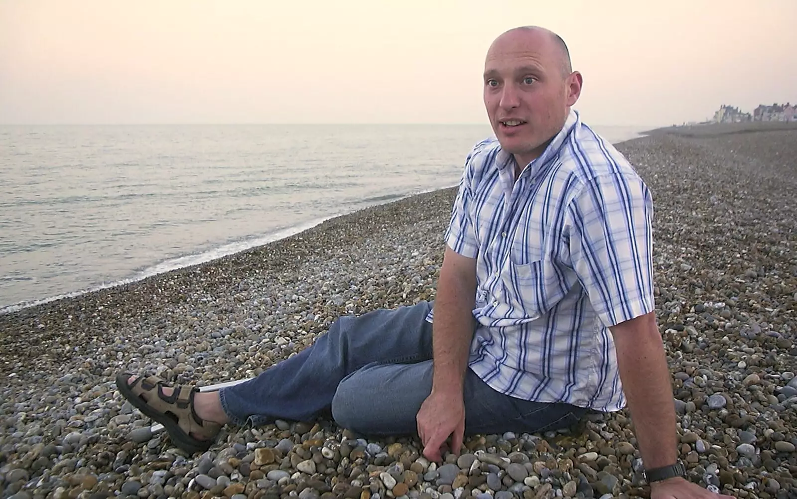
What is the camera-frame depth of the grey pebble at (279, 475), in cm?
257.0
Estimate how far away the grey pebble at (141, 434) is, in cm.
333.8
